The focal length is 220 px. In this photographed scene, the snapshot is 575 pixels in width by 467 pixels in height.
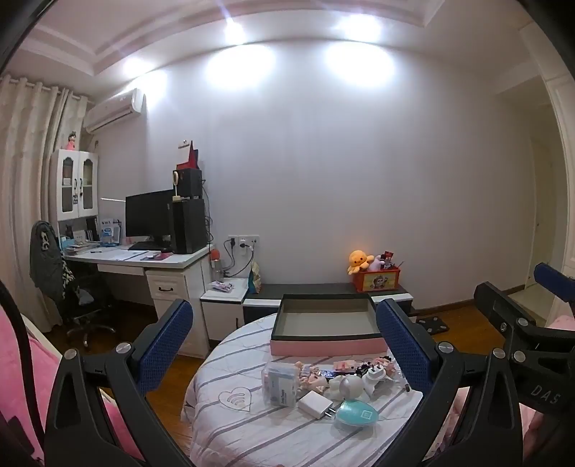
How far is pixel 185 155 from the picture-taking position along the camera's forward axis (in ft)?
4.439

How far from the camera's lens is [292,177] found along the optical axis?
1569 millimetres

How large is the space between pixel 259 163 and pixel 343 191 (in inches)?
25.71

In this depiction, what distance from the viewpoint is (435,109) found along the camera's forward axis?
138.6 cm

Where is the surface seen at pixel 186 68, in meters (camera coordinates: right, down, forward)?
(-0.903, -1.581, 1.473)

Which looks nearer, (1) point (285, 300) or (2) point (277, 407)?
(2) point (277, 407)

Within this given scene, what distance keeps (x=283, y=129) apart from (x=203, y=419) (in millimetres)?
1690

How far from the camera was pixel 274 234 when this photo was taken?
1.639 metres

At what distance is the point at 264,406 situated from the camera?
0.991ft

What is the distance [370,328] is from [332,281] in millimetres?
1146

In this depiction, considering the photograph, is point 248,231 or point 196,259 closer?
point 196,259

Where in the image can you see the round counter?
(252, 431)

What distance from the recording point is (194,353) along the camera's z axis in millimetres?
1288

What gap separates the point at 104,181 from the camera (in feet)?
5.568

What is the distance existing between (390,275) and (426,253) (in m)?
0.500

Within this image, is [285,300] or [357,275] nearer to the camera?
[285,300]

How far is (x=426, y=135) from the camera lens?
1437 millimetres

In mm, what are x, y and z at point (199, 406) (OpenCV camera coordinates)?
(-151, 308, 292)
